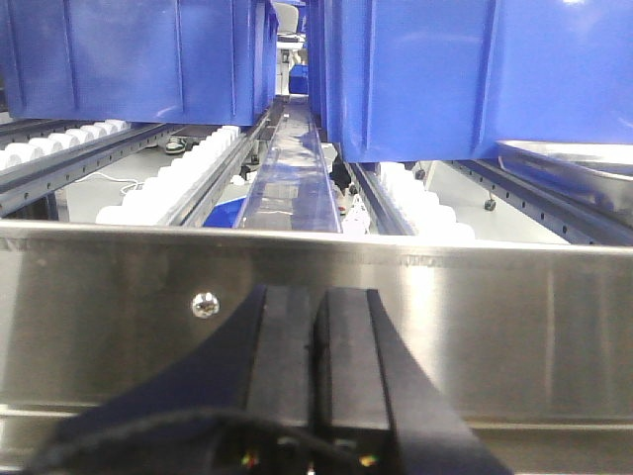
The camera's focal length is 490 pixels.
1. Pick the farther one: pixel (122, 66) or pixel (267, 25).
Pixel (267, 25), it's more distant.
